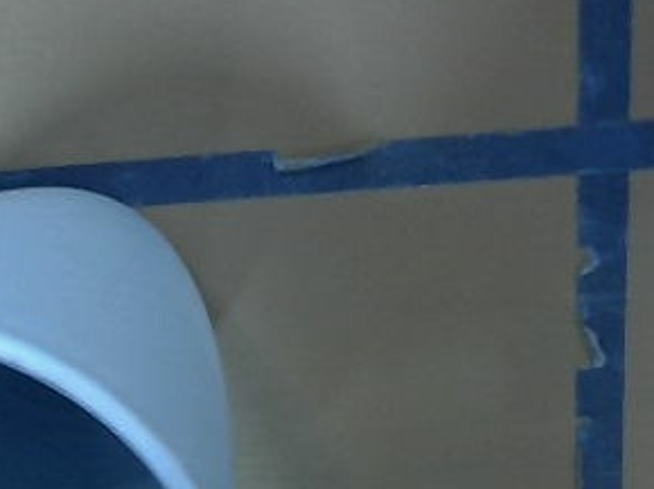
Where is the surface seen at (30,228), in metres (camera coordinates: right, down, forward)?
(-0.045, -0.002, 0.155)

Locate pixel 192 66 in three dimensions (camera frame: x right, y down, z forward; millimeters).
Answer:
(-26, -35, 203)

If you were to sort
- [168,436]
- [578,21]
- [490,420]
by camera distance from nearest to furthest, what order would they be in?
[168,436] → [578,21] → [490,420]

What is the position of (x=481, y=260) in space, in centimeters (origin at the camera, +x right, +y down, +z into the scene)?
(3.1, 0.3, 21.7)

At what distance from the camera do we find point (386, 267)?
21.6 cm

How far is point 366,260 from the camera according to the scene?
21.6cm

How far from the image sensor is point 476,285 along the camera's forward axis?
0.218 m

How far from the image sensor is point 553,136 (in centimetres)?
21.0

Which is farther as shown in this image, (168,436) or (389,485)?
(389,485)

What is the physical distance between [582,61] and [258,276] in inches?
2.99

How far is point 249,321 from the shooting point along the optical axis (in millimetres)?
219

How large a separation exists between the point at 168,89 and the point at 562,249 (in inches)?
3.37

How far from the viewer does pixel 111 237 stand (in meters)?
0.172

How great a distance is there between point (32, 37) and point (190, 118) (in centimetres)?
3.5

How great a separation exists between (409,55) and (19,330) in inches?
4.61

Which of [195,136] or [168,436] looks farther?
[195,136]

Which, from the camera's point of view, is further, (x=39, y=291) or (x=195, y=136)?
(x=195, y=136)

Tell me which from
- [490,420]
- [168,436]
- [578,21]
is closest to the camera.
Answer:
[168,436]

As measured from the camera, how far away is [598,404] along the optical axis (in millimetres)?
226

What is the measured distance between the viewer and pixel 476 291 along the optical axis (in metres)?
0.218

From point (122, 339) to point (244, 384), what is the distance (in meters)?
0.099

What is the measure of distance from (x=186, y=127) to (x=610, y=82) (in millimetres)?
82

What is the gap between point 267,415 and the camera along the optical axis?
225 mm
